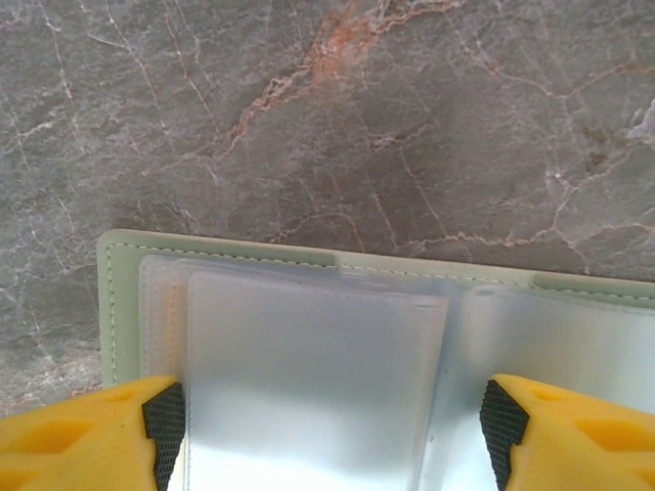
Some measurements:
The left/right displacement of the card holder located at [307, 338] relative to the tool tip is 0.2 in left.
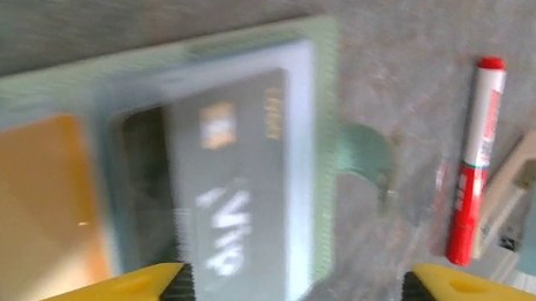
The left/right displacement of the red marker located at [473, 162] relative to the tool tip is 4.4 in right.
